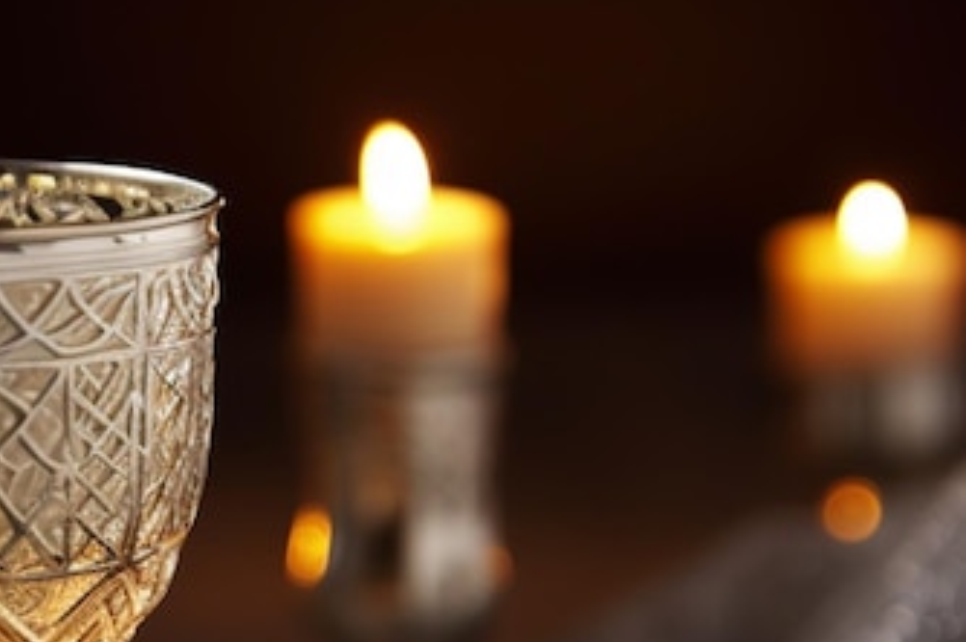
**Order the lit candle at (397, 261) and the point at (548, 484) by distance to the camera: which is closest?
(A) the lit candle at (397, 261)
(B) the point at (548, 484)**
A

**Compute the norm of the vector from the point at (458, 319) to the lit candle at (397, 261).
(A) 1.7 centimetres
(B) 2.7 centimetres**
A

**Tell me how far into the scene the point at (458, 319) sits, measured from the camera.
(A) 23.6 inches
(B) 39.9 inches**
B

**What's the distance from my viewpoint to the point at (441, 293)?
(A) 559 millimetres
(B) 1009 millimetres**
B

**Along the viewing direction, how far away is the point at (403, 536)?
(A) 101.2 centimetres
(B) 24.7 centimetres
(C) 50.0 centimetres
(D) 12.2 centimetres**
A

